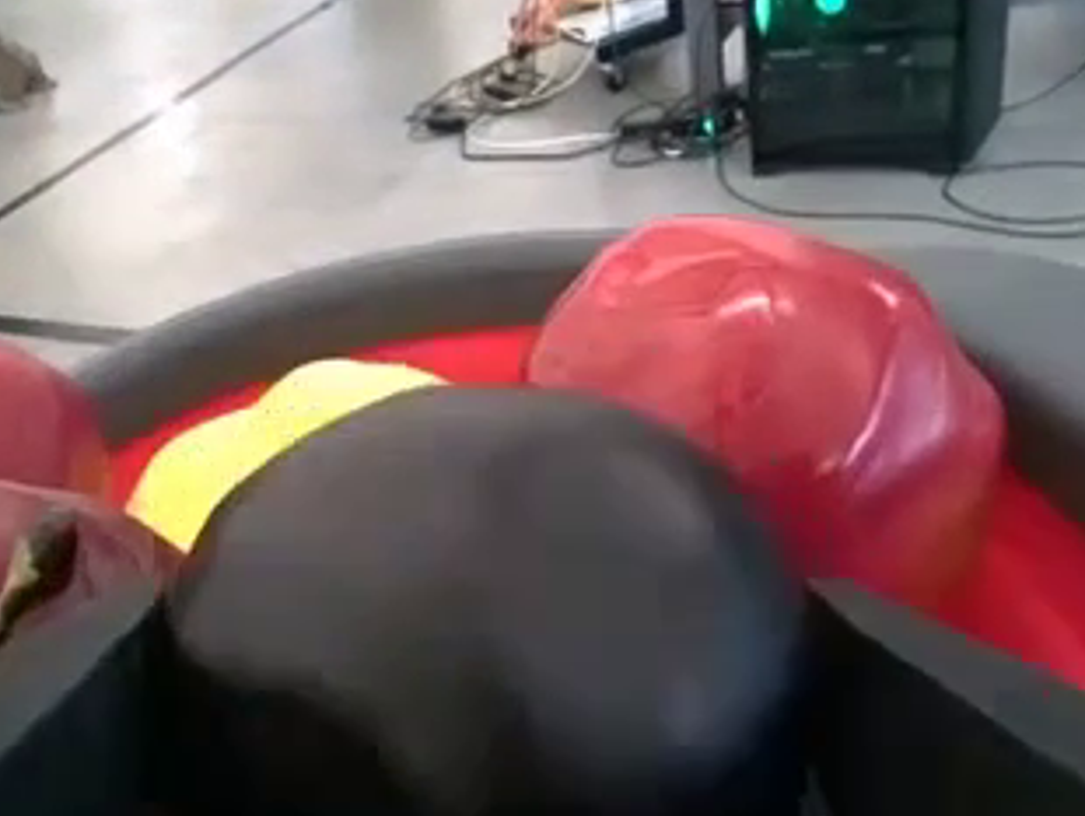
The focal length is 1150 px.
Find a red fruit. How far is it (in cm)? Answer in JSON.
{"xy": [754, 334], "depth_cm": 14.0}
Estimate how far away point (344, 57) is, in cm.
400.7
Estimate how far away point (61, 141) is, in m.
3.971
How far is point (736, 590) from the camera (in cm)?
9.1
